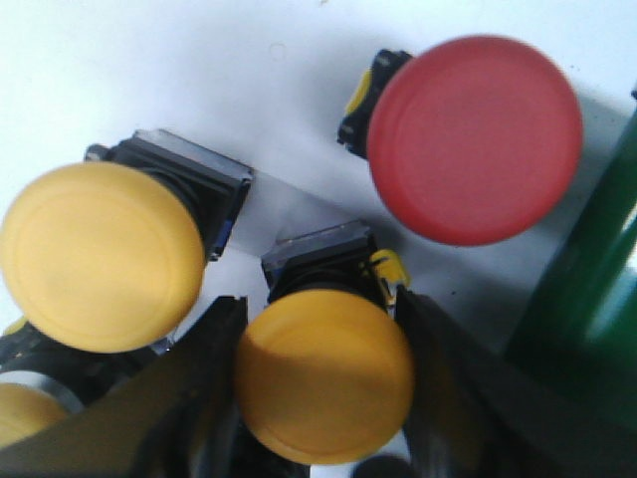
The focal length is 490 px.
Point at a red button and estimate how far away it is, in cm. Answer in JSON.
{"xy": [474, 139], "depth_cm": 8.7}
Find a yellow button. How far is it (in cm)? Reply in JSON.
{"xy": [323, 372], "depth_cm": 9.9}
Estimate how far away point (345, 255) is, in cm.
14.3
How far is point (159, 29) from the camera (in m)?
0.153
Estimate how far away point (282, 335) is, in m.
0.100
